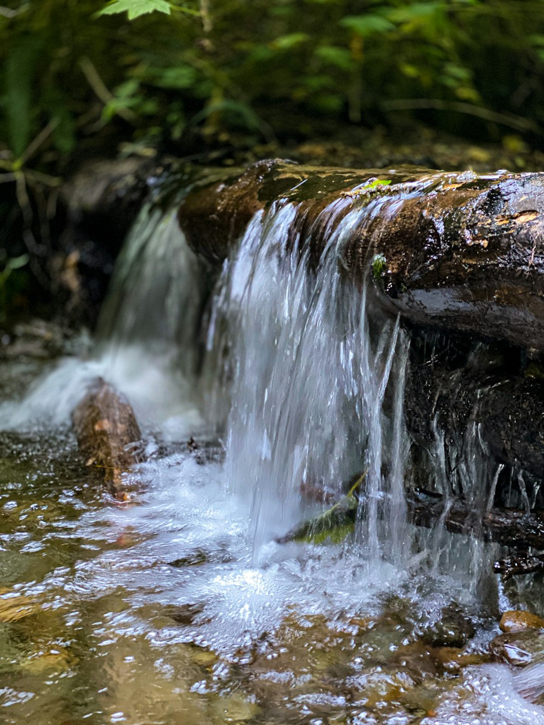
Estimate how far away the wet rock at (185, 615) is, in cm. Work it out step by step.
Endpoints: (167, 612), (202, 610)
Physical size ≈ 12.3 cm
Apparent size = √((202 - 167)² + (612 - 610)²) = 35 px
Focal length ≈ 630 px
Depth = focal length · physical size / apparent size = 630 · 12.3 / 35 = 221.4 cm
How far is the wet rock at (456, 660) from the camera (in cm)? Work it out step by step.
Endpoints: (431, 655), (490, 659)
Physical size ≈ 19.1 cm
Apparent size = √((490 - 431)² + (659 - 655)²) = 59 px
Depth = focal length · physical size / apparent size = 630 · 19.1 / 59 = 203.9 cm
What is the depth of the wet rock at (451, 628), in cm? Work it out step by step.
Endpoints: (459, 607), (426, 644)
Physical size ≈ 17.0 cm
Apparent size = √((459 - 426)² + (644 - 607)²) = 50 px
Depth = focal length · physical size / apparent size = 630 · 17.0 / 50 = 214.2 cm
